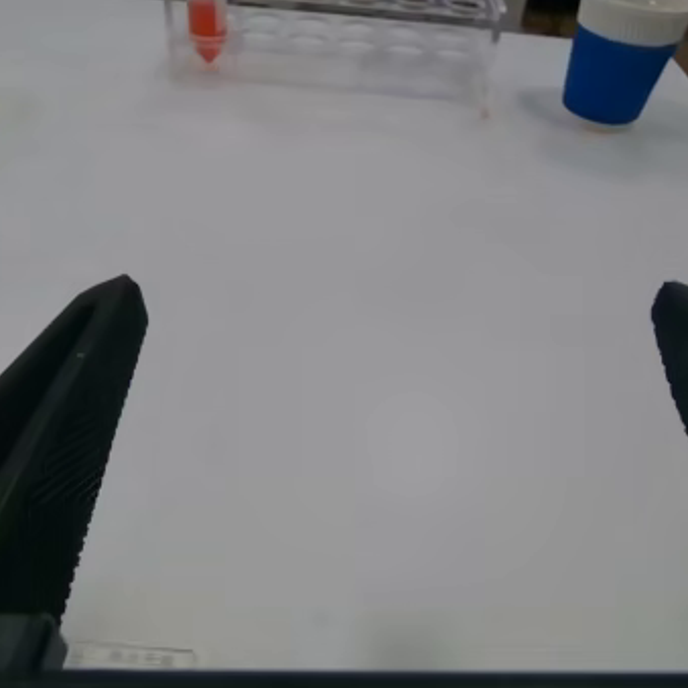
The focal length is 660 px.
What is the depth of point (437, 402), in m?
0.293
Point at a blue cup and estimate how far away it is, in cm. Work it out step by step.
Pixel: (636, 11)
Opposite edges: (574, 41), (668, 60)
Size in pixels = sqrt((668 - 574)^2 + (60 - 41)^2) = 96 px
Real size ≈ 6.4 cm
Depth = focal length * real size / size in pixels = 660 * 6.4 / 96 = 44.0 cm
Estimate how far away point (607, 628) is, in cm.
22.8
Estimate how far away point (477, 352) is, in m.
0.318
